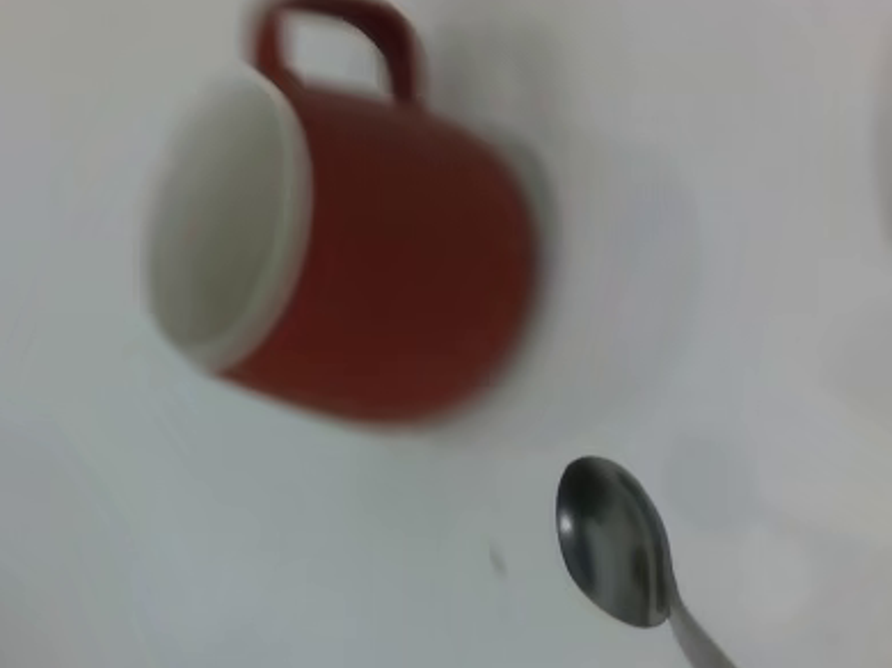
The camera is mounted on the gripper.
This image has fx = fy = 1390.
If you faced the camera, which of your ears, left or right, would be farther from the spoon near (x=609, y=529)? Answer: right
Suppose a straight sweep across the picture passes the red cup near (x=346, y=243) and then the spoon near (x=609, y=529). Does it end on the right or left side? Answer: right
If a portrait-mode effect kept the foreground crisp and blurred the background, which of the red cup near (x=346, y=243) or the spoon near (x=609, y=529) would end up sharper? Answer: the spoon
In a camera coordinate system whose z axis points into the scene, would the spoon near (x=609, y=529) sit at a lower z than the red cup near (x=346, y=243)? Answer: yes
